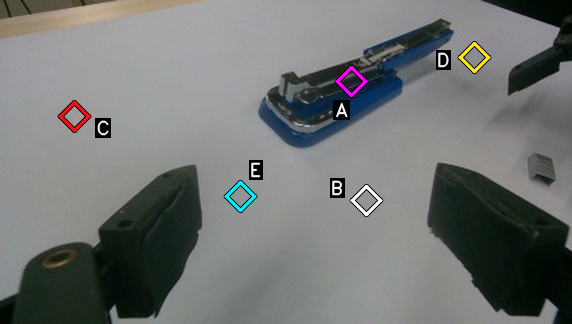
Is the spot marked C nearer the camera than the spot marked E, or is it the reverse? Should be the spot marked E.
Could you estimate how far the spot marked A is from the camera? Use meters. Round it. Depth: 0.23 metres.
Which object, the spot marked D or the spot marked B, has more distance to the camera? The spot marked D lies farther out.
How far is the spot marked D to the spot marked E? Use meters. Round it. approx 0.32 metres
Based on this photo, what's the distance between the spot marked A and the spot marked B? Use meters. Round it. Roughly 0.10 metres in a straight line.
